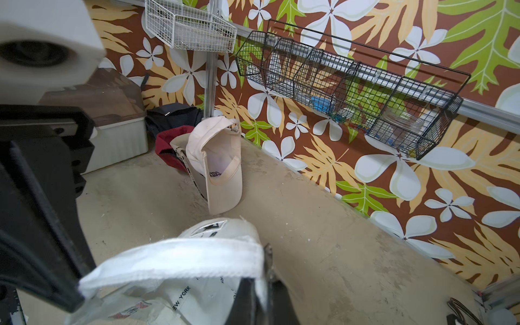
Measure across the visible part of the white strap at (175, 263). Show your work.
Physical size ~ 8.3 cm
Edges: (90, 273), (263, 253)
Size in the image = sqrt((263 - 90)**2 + (273 - 253)**2) = 174 px
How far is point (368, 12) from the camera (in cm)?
47.7
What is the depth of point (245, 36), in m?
0.693
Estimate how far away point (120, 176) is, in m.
0.533
